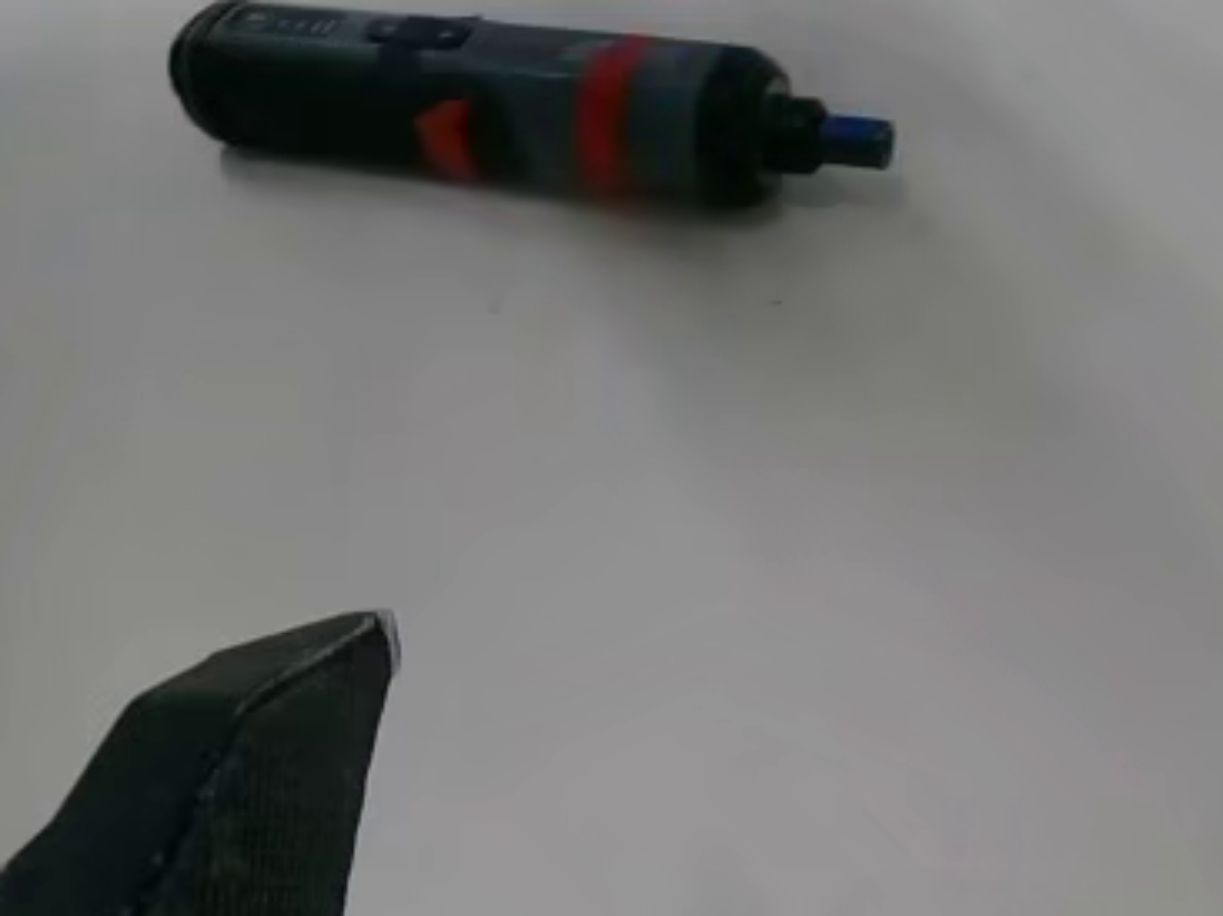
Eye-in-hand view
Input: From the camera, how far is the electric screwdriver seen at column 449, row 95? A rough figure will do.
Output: 28 cm
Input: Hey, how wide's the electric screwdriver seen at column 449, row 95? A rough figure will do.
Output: 3 cm
